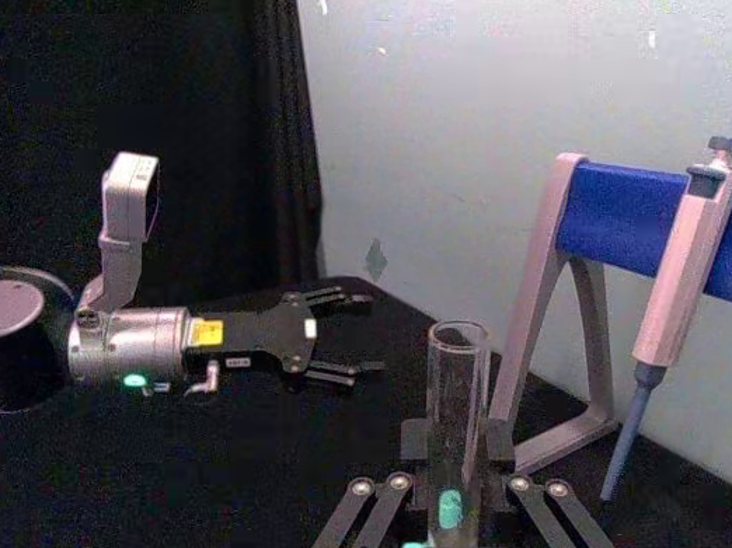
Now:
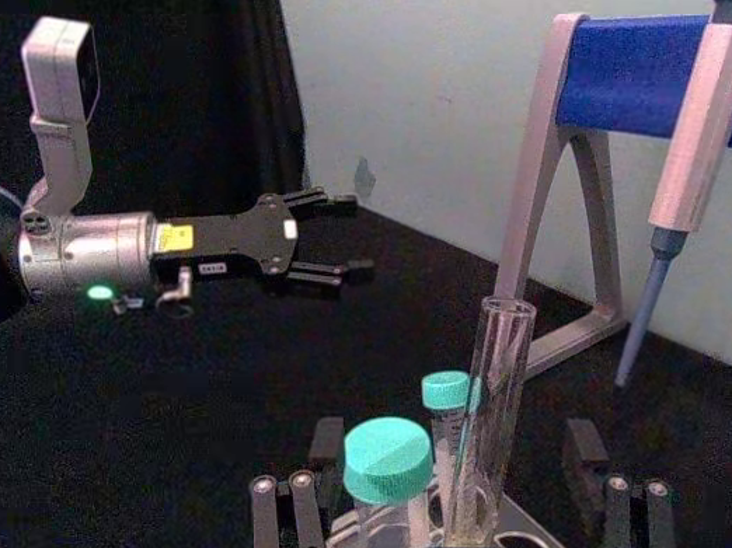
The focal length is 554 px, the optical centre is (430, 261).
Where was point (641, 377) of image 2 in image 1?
[627, 489]
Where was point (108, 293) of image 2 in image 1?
[142, 381]
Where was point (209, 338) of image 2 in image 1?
[223, 417]
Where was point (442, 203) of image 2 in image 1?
[449, 292]
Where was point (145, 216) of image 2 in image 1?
[181, 312]
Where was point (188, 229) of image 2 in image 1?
[218, 325]
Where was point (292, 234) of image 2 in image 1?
[312, 333]
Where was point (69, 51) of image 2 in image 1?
[141, 186]
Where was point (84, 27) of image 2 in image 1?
[153, 162]
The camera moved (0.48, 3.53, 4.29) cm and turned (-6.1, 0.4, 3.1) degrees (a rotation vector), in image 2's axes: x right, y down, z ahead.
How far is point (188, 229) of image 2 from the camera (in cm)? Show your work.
In image 1: (218, 325)
Lens distortion: small
Without the rotation = (218, 325) rotated by (6.1, -0.4, -3.1) degrees = (217, 277)
Parallax in y = 277 - 229 = 48 px
Pixels from centre = 277 - 261 = 16 px
Depth = (focal length * move down - pixels from centre * move ahead) / parallax = (554 * 3.53 - 16 * 4.29) / 48 = (1955.62 - 68.64) / 48 = 1886.98 / 48 = 39.3 cm
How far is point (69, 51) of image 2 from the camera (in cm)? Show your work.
In image 1: (141, 186)
Lens distortion: small
Without the rotation = (141, 186) rotated by (6.1, -0.4, -3.1) degrees = (125, 141)
Parallax in y = 141 - 51 = 90 px
Pixels from centre = 141 - 261 = -120 px
Depth = (focal length * move down - pixels from centre * move ahead) / parallax = (554 * 3.53 - (-120) * 4.29) / 90 = (1955.62 - (-514.8)) / 90 = 2470.42 / 90 = 27.4 cm
